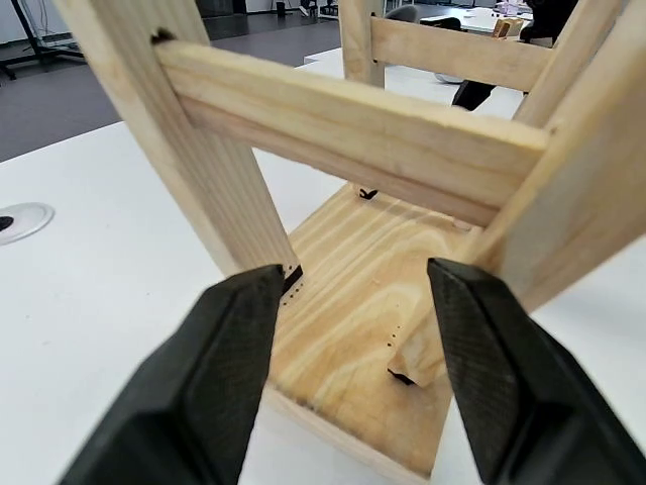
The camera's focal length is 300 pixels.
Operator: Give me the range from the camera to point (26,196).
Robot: About 28.7 cm.
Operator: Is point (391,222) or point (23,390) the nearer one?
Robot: Point (23,390).
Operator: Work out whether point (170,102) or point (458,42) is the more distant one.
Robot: Point (458,42).
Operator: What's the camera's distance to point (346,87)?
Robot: About 6.8 cm.
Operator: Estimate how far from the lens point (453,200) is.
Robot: About 7.4 cm.
